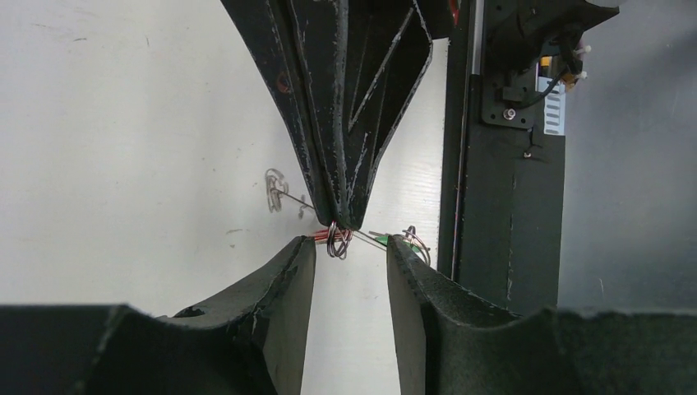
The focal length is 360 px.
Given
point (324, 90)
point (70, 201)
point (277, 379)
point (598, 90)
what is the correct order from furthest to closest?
1. point (598, 90)
2. point (70, 201)
3. point (324, 90)
4. point (277, 379)

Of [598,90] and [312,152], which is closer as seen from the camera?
[312,152]

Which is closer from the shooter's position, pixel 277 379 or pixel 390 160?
pixel 277 379

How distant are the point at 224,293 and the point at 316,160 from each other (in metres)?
0.052

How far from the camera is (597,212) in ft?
1.481

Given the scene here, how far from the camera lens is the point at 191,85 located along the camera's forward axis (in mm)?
395

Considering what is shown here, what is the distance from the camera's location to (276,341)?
80mm

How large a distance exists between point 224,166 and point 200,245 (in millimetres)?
89

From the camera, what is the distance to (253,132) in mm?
400

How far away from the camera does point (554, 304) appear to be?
1.423 feet

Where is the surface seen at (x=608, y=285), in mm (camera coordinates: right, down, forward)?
(323, 108, 446)

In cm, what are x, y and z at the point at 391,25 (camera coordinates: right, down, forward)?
(1.3, -5.9, 12.1)

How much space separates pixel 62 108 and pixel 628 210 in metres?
0.681

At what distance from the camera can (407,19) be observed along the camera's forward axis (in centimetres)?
12.2

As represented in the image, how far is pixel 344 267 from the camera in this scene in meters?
0.404

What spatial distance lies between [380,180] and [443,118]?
0.359ft

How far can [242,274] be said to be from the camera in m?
0.389
